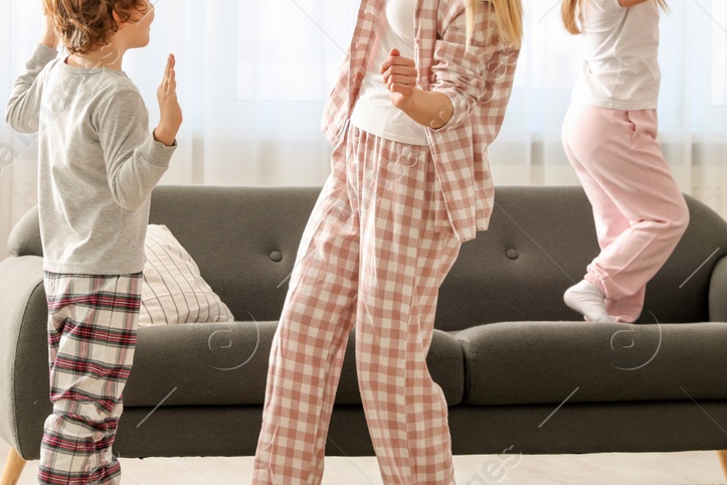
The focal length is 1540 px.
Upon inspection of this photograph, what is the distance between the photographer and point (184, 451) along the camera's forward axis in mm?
3092

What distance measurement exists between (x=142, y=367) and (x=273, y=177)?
192cm

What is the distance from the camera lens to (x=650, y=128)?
3.63 metres

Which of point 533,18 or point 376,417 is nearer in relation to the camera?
point 376,417

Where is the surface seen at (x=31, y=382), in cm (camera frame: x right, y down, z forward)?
(-64, 27, 302)

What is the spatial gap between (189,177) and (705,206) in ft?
5.65

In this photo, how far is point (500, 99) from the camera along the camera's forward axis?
2.82 m

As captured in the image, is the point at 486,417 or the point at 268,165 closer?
the point at 486,417

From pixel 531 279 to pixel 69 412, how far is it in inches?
59.0

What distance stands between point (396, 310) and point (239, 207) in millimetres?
1030

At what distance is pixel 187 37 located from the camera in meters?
4.85

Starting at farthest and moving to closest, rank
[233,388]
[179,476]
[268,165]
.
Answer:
1. [268,165]
2. [179,476]
3. [233,388]

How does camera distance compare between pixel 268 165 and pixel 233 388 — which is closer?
pixel 233 388

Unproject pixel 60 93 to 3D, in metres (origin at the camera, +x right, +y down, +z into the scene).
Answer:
(-0.51, -0.25, 2.60)

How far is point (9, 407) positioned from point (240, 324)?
1.55 feet

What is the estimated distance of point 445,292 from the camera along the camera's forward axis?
374 cm

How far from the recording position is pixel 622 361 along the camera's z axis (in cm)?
322

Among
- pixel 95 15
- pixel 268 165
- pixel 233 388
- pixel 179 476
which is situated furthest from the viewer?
pixel 268 165

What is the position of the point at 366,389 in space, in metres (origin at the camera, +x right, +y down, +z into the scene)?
(0.01, 0.27, 2.84)

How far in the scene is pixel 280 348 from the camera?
287 centimetres

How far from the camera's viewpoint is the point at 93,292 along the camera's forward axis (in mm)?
2575

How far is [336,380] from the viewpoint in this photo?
288cm

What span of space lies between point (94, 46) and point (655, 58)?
5.04 feet
